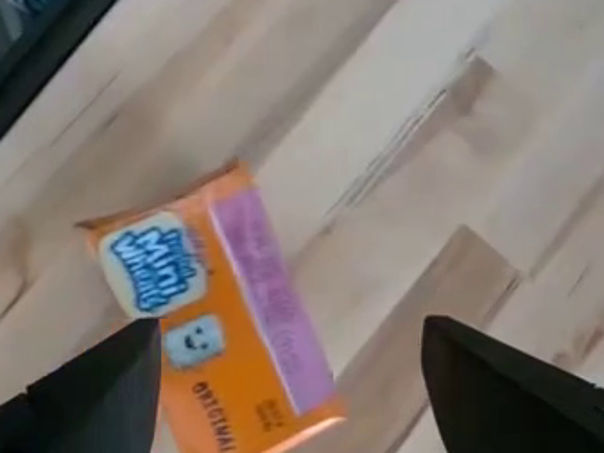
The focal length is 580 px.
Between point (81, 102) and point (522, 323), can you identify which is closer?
point (81, 102)

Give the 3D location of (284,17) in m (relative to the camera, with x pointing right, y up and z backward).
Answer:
(-0.009, 0.095, -0.266)

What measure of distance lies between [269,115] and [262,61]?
25mm

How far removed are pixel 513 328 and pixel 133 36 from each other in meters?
0.22

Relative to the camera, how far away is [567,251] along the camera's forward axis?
0.942 feet

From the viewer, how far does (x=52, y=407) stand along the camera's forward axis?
0.219ft

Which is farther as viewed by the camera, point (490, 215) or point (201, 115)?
point (490, 215)

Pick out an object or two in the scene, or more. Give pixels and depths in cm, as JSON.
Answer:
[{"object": "orange cereal box", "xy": [212, 324], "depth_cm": 13.6}]

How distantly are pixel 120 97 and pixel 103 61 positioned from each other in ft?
0.06

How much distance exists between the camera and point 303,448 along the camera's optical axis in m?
0.27

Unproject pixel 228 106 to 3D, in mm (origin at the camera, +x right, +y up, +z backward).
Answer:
(-34, 54, -262)

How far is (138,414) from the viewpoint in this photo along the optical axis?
3.39 inches

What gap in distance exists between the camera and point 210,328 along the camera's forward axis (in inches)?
5.34

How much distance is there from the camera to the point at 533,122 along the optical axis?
285 millimetres

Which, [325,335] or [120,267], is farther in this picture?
[325,335]

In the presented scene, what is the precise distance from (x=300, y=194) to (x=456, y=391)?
180 millimetres

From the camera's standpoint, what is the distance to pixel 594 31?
290 mm

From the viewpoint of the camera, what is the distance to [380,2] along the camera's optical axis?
0.897 ft
